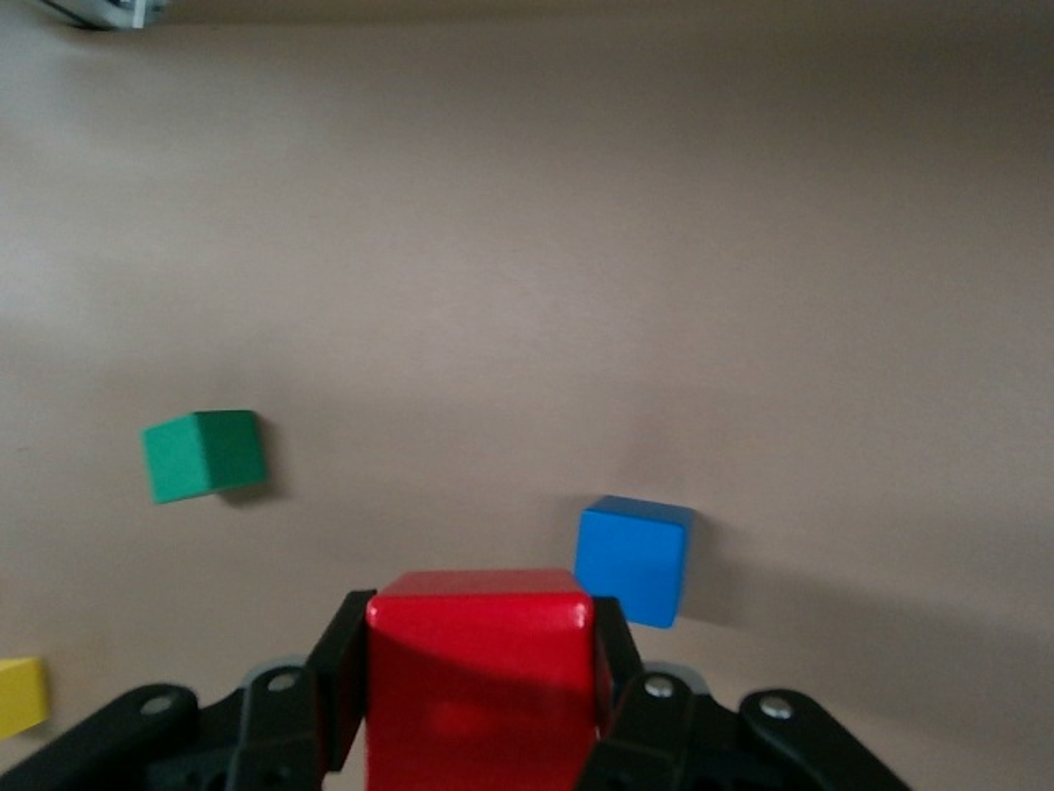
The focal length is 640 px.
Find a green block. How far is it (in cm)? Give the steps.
Pixel: (203, 452)
Endpoints: (195, 412), (211, 491)
Apparent size = √((211 - 195)² + (491 - 412)²) = 81 px
Actual size ≈ 5.0 cm
Depth = focal length · actual size / apparent size = 640 · 5.0 / 81 = 39.5 cm
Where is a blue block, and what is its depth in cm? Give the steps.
Pixel: (631, 539)
Endpoints: (577, 552), (684, 569)
Apparent size = √((684 - 577)² + (569 - 552)²) = 108 px
Actual size ≈ 4.9 cm
Depth = focal length · actual size / apparent size = 640 · 4.9 / 108 = 29.0 cm
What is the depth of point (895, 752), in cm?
30.2
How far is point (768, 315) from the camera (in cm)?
32.3
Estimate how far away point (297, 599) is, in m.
0.42
